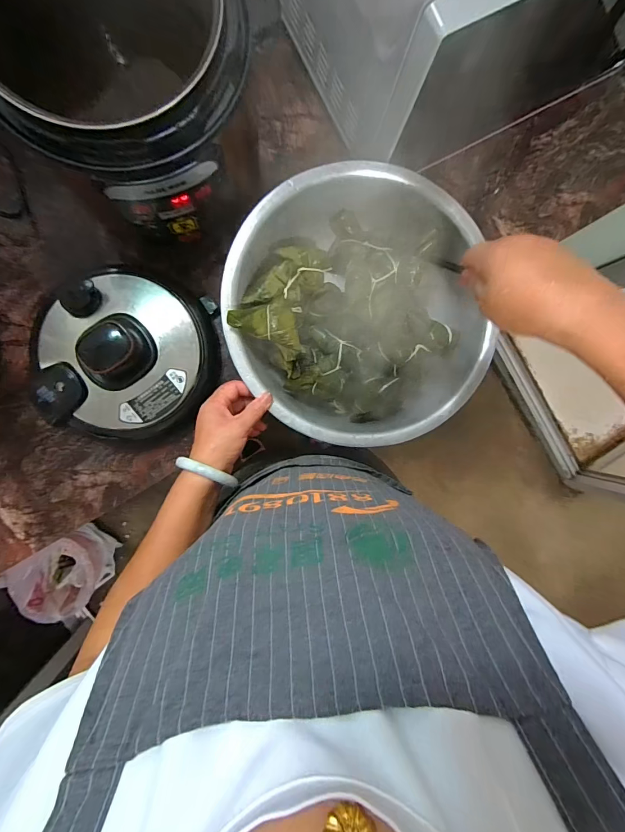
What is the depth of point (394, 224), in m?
0.467
